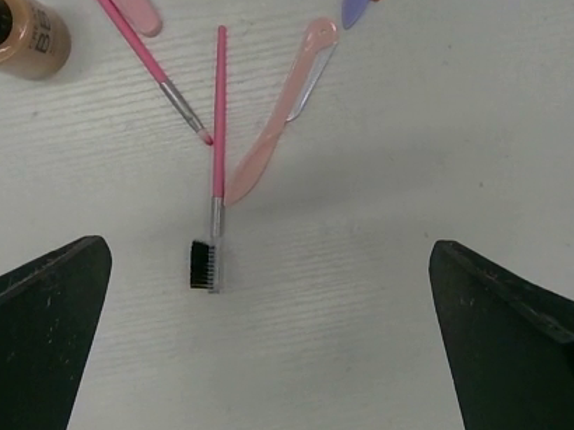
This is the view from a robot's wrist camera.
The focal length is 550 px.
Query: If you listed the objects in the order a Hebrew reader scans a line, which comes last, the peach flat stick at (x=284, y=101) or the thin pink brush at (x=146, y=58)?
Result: the thin pink brush
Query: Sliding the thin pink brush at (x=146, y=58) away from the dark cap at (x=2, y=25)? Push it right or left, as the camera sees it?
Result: right
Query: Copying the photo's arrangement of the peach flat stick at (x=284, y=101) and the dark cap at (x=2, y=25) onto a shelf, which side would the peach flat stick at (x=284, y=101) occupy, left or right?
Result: right
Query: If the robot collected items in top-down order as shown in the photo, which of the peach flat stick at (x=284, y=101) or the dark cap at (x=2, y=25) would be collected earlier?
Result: the dark cap
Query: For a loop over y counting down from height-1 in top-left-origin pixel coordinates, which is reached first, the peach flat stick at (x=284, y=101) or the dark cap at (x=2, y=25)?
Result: the peach flat stick
